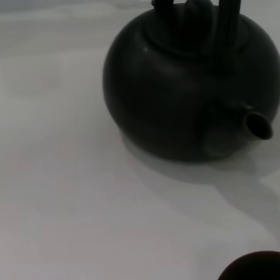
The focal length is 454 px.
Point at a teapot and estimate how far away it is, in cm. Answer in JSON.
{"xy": [193, 88], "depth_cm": 27.2}
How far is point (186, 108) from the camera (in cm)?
27.3
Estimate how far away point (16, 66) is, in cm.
41.2
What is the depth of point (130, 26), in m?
0.308
